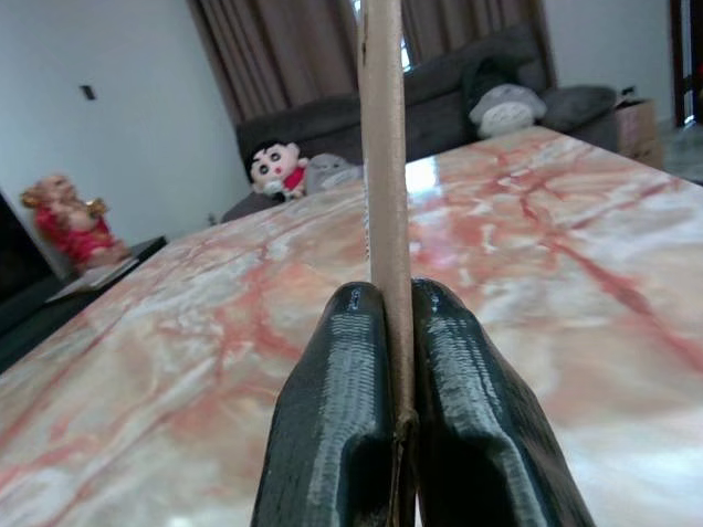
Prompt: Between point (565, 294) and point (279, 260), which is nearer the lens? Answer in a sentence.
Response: Comparing point (279, 260) and point (565, 294), the smaller distance from the camera belongs to point (565, 294).

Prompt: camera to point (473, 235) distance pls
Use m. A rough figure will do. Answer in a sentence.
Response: Point (473, 235) lies at roughly 0.50 metres from the camera.

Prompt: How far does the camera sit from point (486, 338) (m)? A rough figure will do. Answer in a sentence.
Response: Along the camera's viewing axis, point (486, 338) is 0.07 metres out.

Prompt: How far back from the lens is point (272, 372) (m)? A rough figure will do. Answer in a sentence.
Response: Point (272, 372) sits 0.38 metres from the camera.

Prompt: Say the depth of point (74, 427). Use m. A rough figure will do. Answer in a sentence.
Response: Point (74, 427) lies at roughly 0.41 metres from the camera.

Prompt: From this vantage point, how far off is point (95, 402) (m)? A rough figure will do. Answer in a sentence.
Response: From where the picture was taken, point (95, 402) is about 0.44 metres away.

